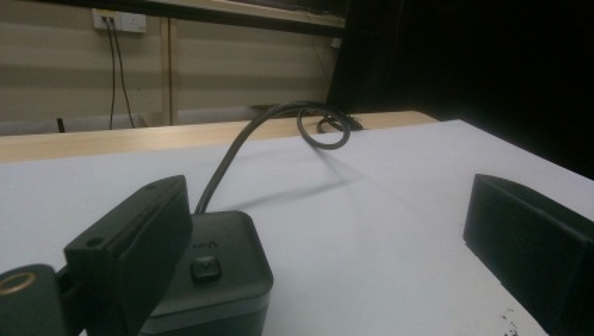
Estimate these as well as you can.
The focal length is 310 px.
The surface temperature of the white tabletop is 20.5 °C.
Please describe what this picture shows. Two dark gripper fingers extend over a white-covered table on which a dark, rounded-edged box stands near a looping black cable, with a wall and a socket in the background.
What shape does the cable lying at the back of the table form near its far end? The cable curls into a rounded loop.
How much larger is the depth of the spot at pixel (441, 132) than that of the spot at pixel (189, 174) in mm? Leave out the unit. 253
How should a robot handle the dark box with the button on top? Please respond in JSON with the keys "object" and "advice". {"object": "dark box with a button on top", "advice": "Grip it gently by its sides, avoid pressing the button, and do not pull on or snag the cable."}
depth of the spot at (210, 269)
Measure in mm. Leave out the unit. 136
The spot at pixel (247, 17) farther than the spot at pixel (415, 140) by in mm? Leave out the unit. 571
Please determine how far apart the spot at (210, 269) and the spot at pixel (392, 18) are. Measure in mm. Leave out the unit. 1508
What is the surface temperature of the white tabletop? It is 20.5 °C.
